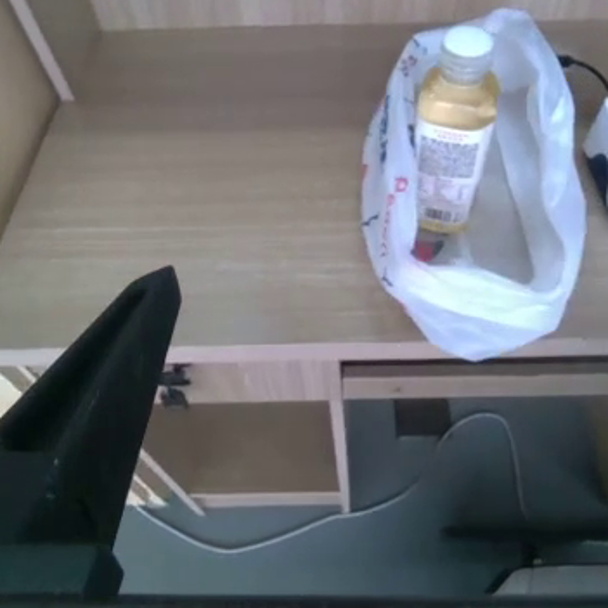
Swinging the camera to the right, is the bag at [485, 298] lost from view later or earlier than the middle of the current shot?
Later.

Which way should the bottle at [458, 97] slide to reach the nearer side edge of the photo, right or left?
Right.

